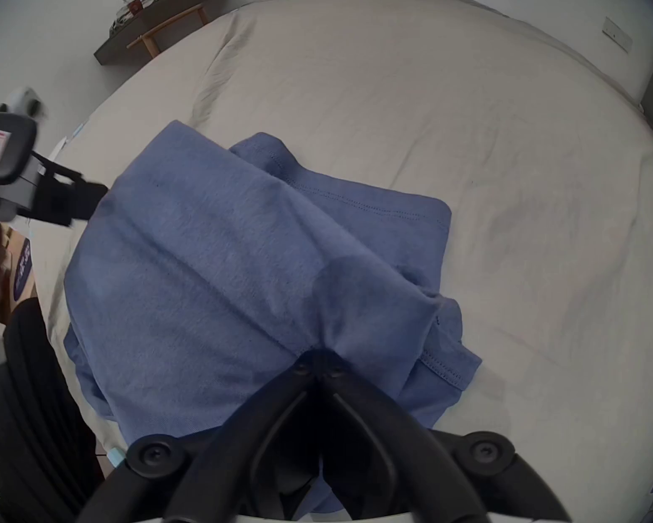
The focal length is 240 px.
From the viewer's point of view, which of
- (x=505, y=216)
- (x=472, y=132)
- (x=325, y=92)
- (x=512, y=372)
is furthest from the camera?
(x=325, y=92)

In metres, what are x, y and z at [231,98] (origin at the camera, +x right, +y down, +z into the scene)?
(-0.110, -0.190, 0.223)

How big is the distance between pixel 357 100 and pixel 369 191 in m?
0.117

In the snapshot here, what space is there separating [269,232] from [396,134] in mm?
131

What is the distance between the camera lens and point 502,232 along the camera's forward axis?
13.0 centimetres

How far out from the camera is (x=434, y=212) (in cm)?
13.8

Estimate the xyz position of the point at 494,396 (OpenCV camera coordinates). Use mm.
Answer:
(97, 78, 101)

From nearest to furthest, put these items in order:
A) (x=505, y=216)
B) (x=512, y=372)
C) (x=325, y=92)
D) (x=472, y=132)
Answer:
1. (x=512, y=372)
2. (x=505, y=216)
3. (x=472, y=132)
4. (x=325, y=92)

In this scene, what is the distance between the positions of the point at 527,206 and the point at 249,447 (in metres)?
0.210

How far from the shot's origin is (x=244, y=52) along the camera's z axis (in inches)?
11.44

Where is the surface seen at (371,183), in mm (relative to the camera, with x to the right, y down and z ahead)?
(31, -52, 153)

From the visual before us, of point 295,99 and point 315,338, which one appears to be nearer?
point 315,338

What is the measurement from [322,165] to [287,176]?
2.8 centimetres

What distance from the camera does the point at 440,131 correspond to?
0.545ft

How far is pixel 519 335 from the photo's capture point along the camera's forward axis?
0.108m

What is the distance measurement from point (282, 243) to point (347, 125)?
12.6 centimetres

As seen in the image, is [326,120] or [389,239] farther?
[326,120]

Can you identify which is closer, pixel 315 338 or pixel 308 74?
pixel 315 338

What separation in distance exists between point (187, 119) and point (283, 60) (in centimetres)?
15.5

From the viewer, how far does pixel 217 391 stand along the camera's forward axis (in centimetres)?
11.2

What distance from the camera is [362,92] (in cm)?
19.6

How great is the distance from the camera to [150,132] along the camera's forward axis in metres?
0.233

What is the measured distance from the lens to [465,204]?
14.0 cm
